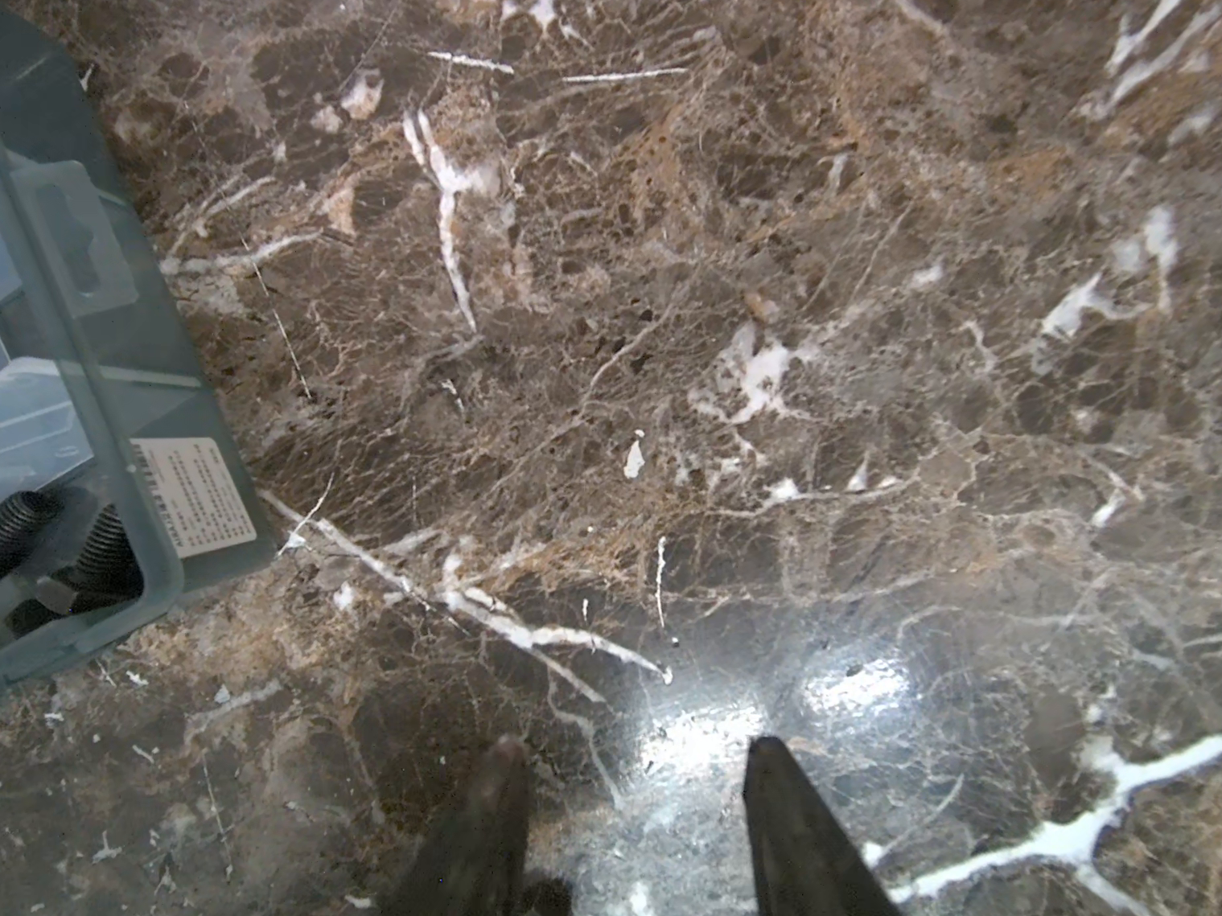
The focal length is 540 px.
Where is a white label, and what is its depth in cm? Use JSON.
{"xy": [185, 470], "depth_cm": 16.6}
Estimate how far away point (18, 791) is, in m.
0.214
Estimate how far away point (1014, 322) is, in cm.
16.1
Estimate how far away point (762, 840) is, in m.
0.087
